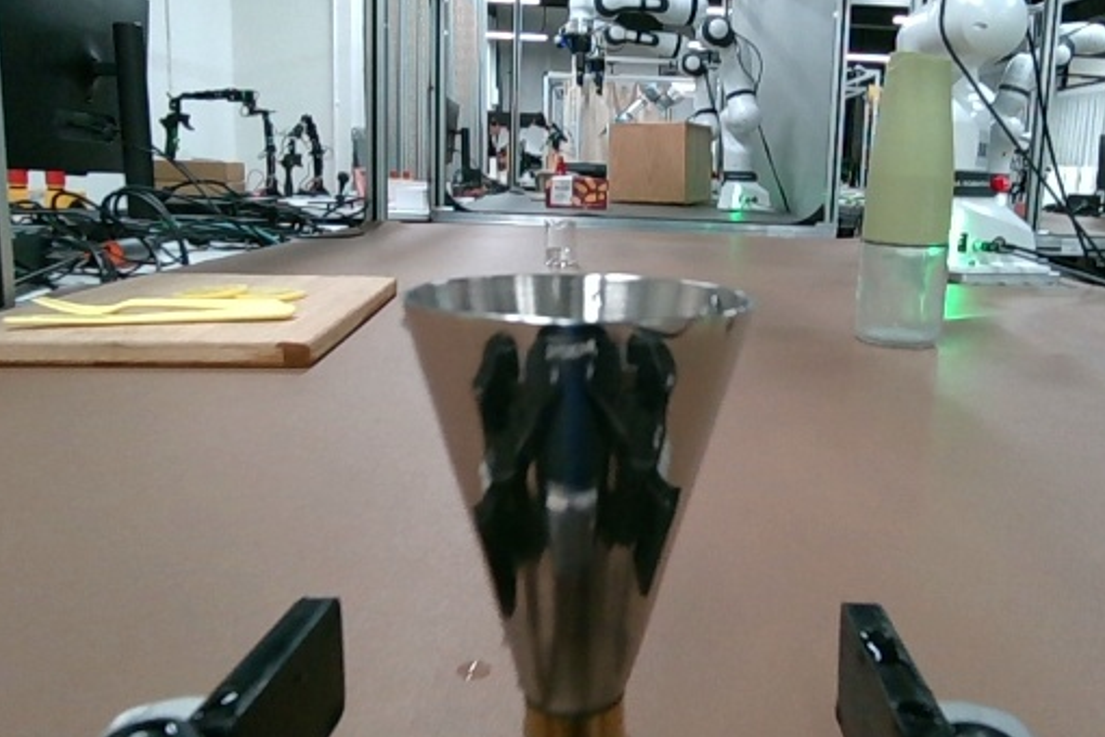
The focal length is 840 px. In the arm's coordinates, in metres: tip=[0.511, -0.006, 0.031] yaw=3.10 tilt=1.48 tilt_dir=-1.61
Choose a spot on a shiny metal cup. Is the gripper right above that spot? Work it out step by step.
Shiny metal cup: pixel (575, 486)
Going straight down, the gripper lands at: (594, 696)
Offset right in the image ≈ -0.001 m
Offset up in the image ≈ -0.027 m (measured in the arm's xy plane; from this camera angle, the point appears above the landing spot)
Image right, in the arm's axes = (cos(yaw), sin(yaw)) = (cos(3.10), sin(3.10)) = (-0.999, 0.042)
Image up, in the arm's axes = (-sin(yaw), cos(yaw)) = (-0.042, -0.999)
Move = offset right * image right + offset up * image up = -0.001 * (-0.999, 0.042) + (-0.027) * (-0.042, -0.999) = (0.002, 0.027) m
Goal = tip + move = (0.511, -0.006) + (0.002, 0.027) = (0.513, 0.021) m
Distance to move = sqrt(0.002^2 + 0.027^2) = 0.027 m
Lined up (within 0.02 m)? 0.027 >= 0.02, so no
